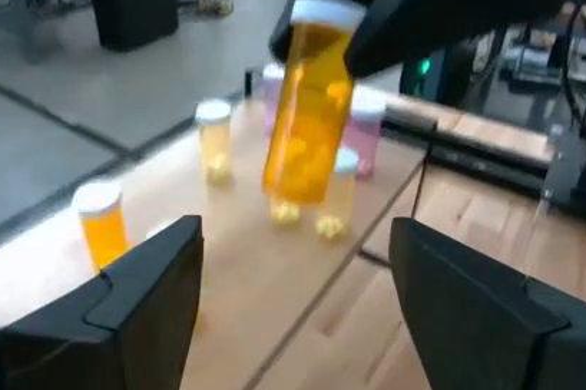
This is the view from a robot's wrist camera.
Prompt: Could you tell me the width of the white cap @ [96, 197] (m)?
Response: ~0.027 meters.

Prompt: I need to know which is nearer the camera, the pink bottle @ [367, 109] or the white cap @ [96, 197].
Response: The white cap.

